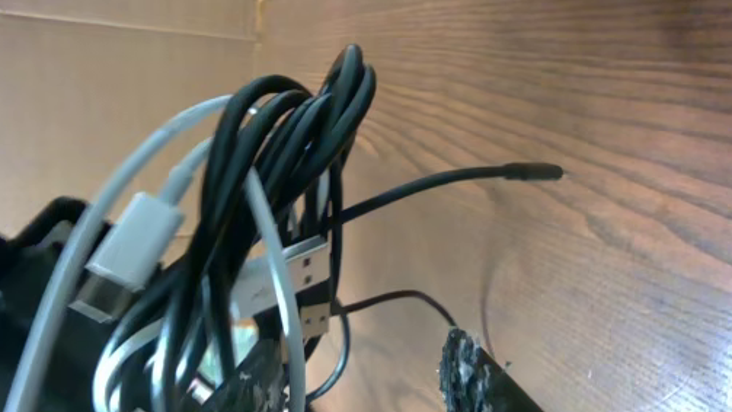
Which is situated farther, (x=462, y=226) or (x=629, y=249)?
(x=462, y=226)

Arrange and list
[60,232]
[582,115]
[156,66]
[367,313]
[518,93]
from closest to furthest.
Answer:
[60,232] → [582,115] → [518,93] → [367,313] → [156,66]

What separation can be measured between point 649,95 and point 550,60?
6.7 centimetres

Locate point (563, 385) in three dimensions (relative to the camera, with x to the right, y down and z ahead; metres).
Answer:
(0.115, 0.104, 0.277)

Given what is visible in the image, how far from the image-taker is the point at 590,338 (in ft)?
0.85

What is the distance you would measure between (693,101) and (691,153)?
0.075 feet

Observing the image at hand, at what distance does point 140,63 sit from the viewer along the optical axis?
0.81 m

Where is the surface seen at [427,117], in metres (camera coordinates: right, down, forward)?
(0.050, -0.073, 0.393)

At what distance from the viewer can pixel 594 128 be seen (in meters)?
0.25

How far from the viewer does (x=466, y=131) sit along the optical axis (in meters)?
0.35

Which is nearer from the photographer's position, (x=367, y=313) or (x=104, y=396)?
(x=104, y=396)

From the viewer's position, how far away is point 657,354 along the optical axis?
22.8cm

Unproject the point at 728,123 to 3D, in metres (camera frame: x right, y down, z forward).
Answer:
(0.149, -0.034, 0.198)

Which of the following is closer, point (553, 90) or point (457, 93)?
point (553, 90)

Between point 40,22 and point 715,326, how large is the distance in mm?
919

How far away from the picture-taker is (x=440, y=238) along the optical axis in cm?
38.3

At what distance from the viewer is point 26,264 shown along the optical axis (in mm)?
154

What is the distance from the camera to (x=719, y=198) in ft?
0.66

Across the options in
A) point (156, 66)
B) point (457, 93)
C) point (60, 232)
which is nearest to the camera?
point (60, 232)

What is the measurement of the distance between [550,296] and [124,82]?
0.79m

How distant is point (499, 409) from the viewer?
0.06 meters

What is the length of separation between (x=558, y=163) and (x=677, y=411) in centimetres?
13.5

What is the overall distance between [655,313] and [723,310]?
30 mm
